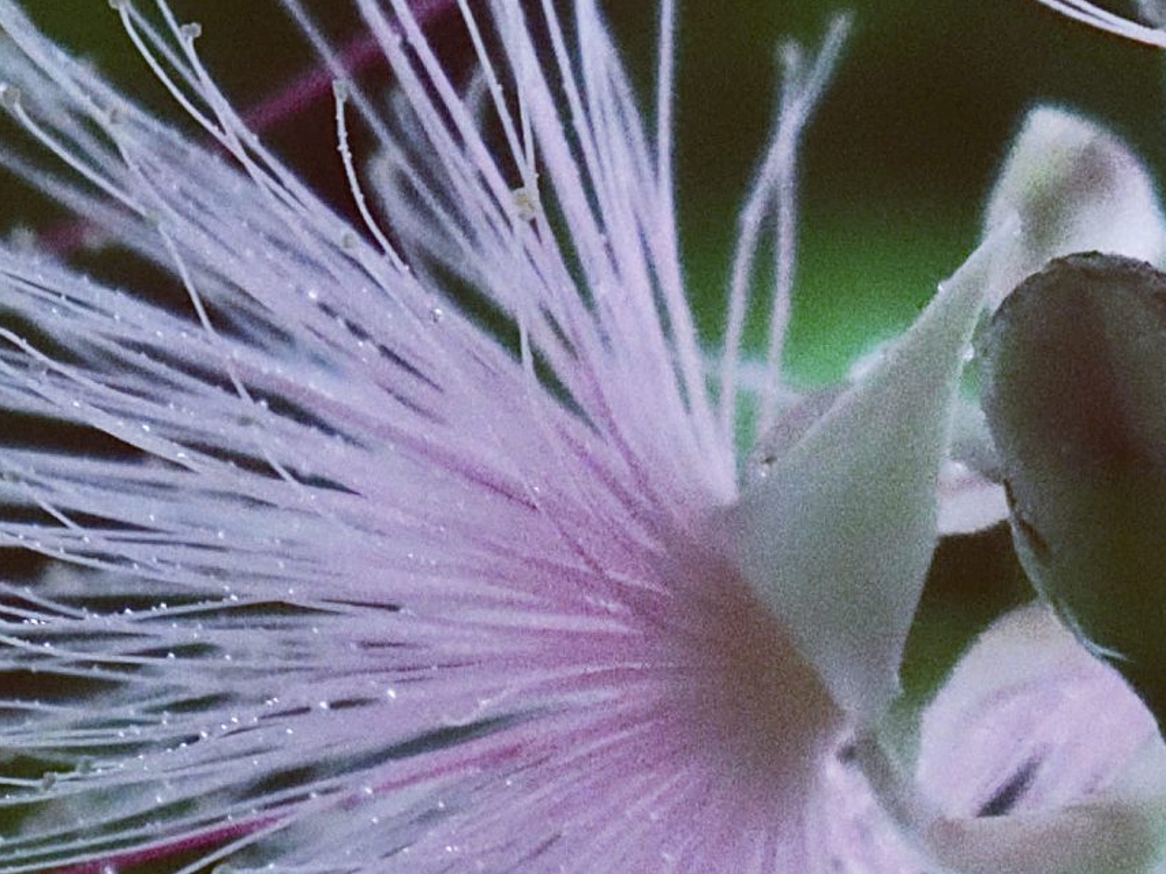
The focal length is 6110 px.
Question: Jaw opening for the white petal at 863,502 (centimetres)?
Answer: 0.5 cm

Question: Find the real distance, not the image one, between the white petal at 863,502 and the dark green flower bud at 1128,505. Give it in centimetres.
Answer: 1.3 cm

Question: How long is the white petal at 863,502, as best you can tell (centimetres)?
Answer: 1.3 cm

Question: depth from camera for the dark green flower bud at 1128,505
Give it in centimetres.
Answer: 16.1 cm

